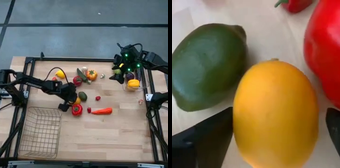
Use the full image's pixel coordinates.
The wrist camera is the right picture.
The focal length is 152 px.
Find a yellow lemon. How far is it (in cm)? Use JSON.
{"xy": [276, 112], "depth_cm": 8.0}
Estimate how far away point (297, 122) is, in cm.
8.3
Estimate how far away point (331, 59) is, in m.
0.075
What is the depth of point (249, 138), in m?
0.083
